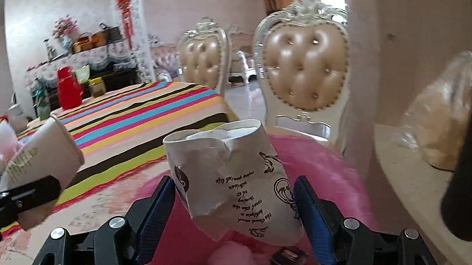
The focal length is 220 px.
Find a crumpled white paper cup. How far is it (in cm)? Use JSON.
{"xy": [233, 179], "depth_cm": 8.6}
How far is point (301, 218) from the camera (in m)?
0.095
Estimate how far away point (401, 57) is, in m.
0.227
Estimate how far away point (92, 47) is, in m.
2.389
